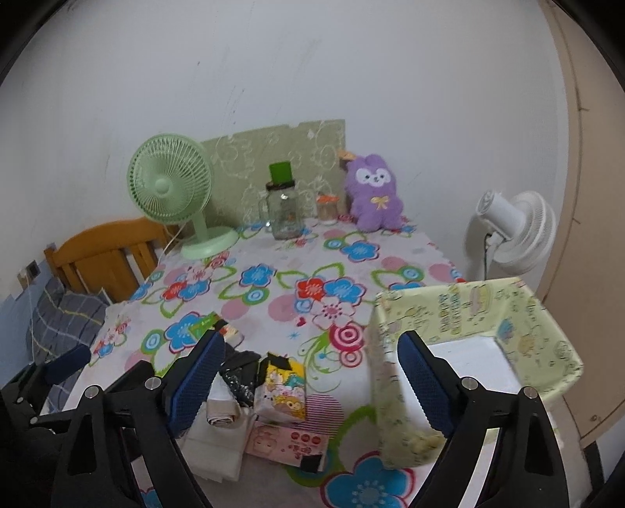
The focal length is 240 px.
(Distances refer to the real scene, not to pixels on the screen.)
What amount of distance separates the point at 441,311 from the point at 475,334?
0.079 meters

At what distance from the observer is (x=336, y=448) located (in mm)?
188

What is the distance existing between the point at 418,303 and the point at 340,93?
0.593 metres

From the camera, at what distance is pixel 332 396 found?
0.795 ft

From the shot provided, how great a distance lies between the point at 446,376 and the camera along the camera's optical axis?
0.071 m

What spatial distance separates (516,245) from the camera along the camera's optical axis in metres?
0.527

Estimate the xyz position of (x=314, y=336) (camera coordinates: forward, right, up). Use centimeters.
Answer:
(32.5, 0.6, -9.5)

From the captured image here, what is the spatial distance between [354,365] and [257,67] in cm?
72.4

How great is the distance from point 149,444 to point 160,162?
523 mm

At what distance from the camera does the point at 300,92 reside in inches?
20.71

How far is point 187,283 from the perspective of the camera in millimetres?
478

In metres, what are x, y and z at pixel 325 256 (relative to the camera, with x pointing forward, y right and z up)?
(0.505, 0.030, 0.023)

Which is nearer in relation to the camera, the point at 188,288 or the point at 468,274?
the point at 188,288

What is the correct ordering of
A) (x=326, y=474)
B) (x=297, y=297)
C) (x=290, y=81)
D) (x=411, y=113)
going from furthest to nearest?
(x=411, y=113) > (x=290, y=81) > (x=297, y=297) > (x=326, y=474)

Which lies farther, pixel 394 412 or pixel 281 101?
pixel 281 101

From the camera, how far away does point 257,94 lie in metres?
0.524

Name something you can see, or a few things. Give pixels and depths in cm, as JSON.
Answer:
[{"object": "pink packet", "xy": [289, 444], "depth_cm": 18.8}, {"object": "purple plush", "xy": [373, 192], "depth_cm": 56.1}, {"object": "yellow-green box", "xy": [461, 312], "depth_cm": 23.6}, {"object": "cartoon tissue pack", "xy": [282, 395], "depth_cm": 21.6}]

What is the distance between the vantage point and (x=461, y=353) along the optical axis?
0.245m
